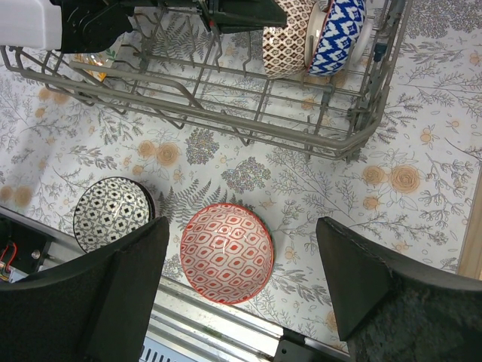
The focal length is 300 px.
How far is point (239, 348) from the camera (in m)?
0.41
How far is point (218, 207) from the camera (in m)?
0.36
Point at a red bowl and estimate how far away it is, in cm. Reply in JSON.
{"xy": [227, 245], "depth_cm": 38.5}
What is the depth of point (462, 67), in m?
0.41
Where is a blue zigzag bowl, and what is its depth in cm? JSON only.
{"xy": [343, 22], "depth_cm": 31.0}
